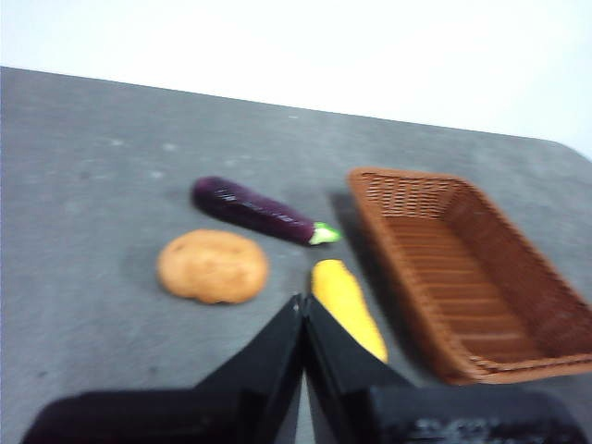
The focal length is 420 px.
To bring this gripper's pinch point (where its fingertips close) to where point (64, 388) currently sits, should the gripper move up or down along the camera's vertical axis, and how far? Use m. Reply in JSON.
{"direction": "down", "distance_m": 0.086}

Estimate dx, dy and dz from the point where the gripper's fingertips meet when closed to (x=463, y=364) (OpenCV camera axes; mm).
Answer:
(121, 80, 184)

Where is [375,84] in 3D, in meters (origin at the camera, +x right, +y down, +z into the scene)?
(0.137, -0.264, 0.802)

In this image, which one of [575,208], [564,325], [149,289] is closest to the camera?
[149,289]

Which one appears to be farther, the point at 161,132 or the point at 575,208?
the point at 575,208

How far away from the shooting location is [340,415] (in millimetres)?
74

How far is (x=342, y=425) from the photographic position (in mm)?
73

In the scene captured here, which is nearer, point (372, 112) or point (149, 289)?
point (149, 289)

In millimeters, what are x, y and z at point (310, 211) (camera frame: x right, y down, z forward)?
(9, -15, 531)

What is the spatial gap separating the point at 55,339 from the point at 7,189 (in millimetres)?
197

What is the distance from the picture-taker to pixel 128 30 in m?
0.631

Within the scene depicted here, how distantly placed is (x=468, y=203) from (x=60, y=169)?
494 millimetres

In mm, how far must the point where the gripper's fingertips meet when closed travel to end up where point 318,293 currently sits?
258

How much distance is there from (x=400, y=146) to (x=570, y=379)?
46.5cm

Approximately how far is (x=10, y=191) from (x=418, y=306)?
405mm

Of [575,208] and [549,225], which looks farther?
[575,208]

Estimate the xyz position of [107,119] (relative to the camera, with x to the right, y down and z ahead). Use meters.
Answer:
(-0.266, -0.140, 0.575)

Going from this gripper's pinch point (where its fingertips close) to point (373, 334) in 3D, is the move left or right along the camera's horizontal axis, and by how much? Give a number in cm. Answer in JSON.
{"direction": "right", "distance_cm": 5.8}

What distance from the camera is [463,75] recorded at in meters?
0.837

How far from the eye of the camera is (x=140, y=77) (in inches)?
26.90

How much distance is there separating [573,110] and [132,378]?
1.077 metres

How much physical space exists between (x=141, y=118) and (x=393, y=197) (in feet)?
1.215

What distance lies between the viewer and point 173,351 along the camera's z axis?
1.076 ft

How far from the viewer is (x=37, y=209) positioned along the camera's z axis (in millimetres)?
409

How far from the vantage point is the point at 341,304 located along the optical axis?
363mm

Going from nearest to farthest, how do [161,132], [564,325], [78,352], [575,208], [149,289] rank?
[78,352]
[149,289]
[564,325]
[161,132]
[575,208]

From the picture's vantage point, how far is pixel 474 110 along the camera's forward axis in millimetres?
907
